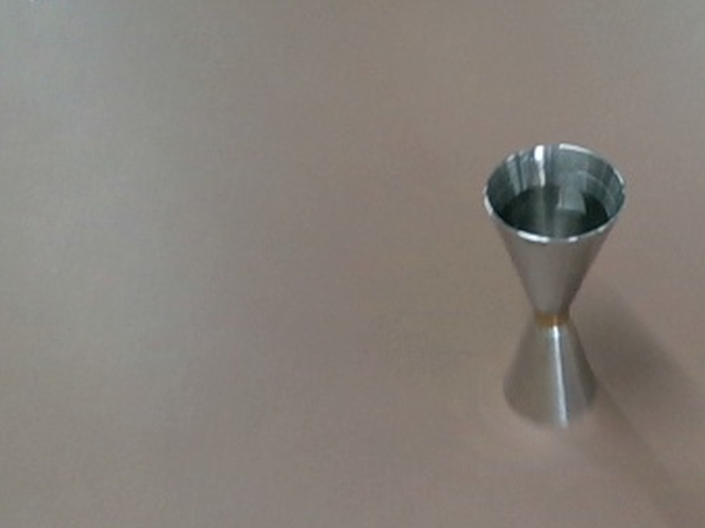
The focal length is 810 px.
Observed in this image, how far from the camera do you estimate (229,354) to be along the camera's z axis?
392mm

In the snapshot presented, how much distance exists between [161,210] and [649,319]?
27.3 centimetres

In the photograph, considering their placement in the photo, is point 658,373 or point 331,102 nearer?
point 658,373

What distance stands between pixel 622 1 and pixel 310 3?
0.732 ft

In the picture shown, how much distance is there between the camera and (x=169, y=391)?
38.2 centimetres

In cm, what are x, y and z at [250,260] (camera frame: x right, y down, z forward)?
(-5.1, -0.1, 43.2)

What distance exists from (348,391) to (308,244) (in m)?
0.10

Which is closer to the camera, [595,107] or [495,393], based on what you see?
[495,393]

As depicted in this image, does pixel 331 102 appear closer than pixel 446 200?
No

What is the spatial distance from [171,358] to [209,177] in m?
0.13

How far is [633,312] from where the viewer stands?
0.36m

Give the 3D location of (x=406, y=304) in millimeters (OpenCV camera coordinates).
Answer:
(27, 20, 393)

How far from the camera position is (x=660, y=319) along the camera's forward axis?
0.36 m

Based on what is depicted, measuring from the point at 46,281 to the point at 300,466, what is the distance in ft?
0.62

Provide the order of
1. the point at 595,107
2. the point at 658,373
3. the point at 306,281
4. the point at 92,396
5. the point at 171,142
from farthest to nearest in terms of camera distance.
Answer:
the point at 171,142 > the point at 595,107 > the point at 306,281 > the point at 92,396 > the point at 658,373

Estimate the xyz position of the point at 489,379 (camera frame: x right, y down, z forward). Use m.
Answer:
(0.061, 0.052, 0.354)

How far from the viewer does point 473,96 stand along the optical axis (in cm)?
49.9

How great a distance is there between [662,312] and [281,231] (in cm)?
20.3

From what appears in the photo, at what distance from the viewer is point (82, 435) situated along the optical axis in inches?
14.74

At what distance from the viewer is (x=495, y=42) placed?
537mm

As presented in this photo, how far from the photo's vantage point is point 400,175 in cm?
46.0

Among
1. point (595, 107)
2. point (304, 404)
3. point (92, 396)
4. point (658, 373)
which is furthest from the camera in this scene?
point (595, 107)

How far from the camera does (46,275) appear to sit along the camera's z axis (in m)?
0.45
